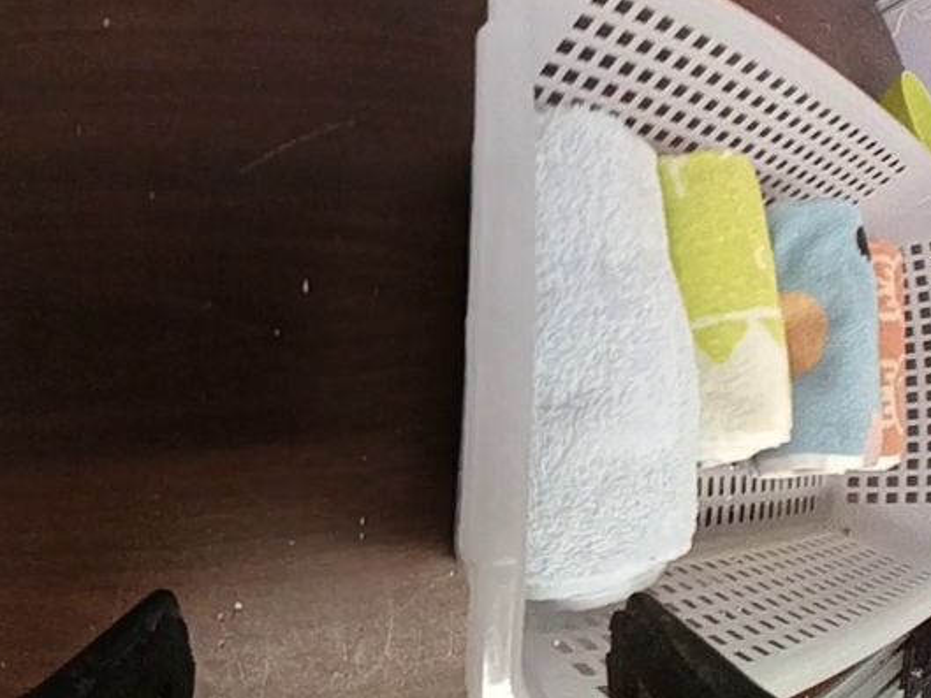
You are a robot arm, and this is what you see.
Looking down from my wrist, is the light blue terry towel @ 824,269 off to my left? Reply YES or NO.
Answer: NO
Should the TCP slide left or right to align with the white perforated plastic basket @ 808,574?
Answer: Right
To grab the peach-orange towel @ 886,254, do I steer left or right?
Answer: Right
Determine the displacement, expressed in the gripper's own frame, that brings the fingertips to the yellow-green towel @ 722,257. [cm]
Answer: Right by 13.6 centimetres; up by 2.0 centimetres; forward by 15.4 centimetres
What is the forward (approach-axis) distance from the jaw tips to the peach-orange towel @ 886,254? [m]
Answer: ~0.194 metres
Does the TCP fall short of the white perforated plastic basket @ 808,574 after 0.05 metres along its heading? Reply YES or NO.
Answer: YES
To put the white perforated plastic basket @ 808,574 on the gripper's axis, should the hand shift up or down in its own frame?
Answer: Down
